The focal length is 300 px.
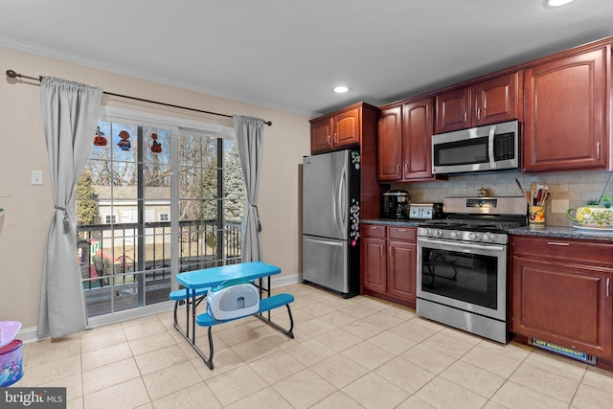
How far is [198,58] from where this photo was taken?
273 centimetres

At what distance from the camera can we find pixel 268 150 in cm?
396

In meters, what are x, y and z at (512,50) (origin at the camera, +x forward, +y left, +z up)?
(2.55, -1.78, 1.33)

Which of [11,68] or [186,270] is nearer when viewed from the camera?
[11,68]

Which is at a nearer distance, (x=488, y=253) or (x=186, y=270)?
(x=488, y=253)

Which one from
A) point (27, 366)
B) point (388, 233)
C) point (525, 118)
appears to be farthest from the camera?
point (388, 233)

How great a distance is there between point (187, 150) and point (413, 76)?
2.62m

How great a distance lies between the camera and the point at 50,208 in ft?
8.44

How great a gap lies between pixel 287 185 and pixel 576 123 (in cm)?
304

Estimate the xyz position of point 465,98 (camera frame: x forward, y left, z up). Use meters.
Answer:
(2.97, -1.59, 1.07)

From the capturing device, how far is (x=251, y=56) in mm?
2693

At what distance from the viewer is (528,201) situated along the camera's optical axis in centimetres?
280

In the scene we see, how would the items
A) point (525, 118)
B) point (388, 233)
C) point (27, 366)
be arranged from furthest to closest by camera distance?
point (388, 233)
point (525, 118)
point (27, 366)

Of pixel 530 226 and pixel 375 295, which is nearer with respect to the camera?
pixel 530 226

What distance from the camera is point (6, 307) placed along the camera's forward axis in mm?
2408

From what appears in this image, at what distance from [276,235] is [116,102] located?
233cm

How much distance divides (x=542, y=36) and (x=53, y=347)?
4632mm

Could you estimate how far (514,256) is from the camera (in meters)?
2.40

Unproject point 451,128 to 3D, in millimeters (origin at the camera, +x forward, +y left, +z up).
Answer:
(3078, -1511, 788)

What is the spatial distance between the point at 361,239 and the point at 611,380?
229 cm

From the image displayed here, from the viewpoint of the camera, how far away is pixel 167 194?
128 inches

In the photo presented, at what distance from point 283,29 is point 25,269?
9.47 feet

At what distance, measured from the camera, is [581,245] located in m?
2.08
